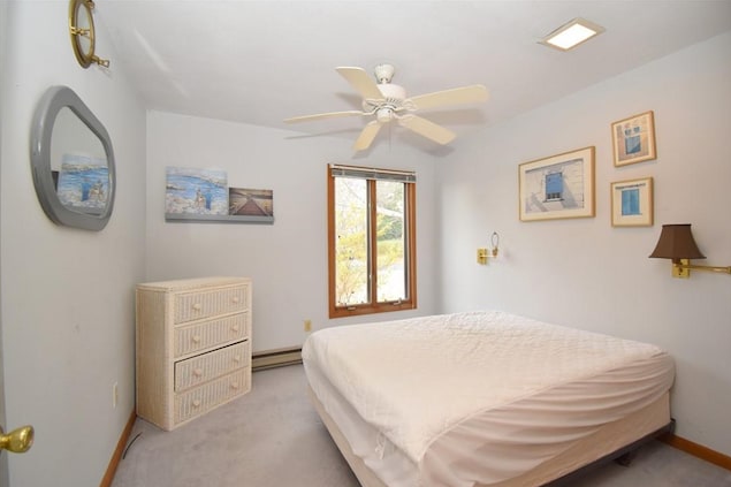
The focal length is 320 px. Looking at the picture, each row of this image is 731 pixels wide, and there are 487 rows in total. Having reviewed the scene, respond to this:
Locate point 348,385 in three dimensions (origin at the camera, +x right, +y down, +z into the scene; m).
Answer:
(-0.09, 0.70, 1.60)

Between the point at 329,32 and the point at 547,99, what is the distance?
190 centimetres

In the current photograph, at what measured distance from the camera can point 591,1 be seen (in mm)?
1625

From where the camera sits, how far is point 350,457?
1.63 m

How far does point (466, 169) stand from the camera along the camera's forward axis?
3.64 metres

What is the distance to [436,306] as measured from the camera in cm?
413

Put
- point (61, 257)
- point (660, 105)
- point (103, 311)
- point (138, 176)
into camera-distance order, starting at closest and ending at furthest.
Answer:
point (61, 257), point (103, 311), point (660, 105), point (138, 176)

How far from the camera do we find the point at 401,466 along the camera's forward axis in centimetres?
119

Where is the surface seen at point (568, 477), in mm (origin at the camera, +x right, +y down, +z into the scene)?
(944, 1089, 1506)

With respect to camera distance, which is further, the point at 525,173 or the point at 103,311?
the point at 525,173

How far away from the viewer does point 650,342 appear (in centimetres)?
211

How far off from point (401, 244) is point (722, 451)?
2.96 m

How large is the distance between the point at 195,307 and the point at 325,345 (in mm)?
1022

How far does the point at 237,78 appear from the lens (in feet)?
7.83

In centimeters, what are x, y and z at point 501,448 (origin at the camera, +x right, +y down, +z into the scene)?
(54, 81, 128)

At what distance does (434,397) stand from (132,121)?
2.76 meters

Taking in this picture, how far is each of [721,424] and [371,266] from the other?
2910mm

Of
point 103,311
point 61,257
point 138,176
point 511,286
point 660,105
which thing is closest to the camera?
point 61,257

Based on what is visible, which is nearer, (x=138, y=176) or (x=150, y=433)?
(x=150, y=433)

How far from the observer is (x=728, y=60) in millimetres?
1804

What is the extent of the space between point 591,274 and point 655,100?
4.03ft

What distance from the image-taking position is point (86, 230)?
148cm

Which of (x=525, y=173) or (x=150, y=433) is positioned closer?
(x=150, y=433)
